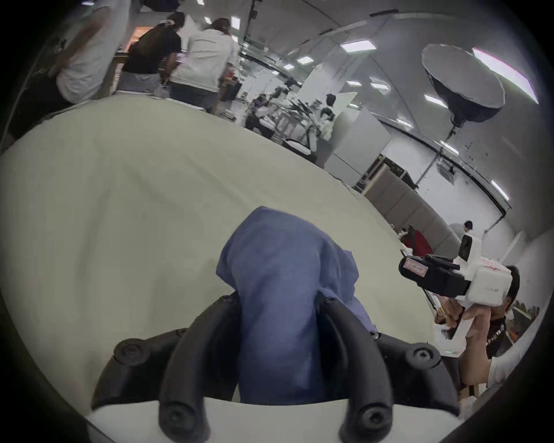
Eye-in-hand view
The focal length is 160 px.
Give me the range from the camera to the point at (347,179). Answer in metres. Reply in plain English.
The point at (347,179) is at a depth of 3.411 metres.
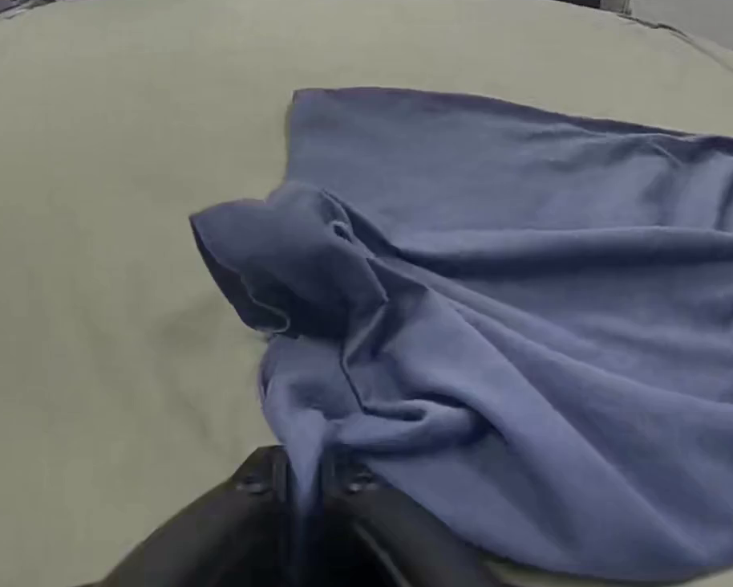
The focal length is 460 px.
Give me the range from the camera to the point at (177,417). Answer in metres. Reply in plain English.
The point at (177,417) is at a depth of 0.136 metres.
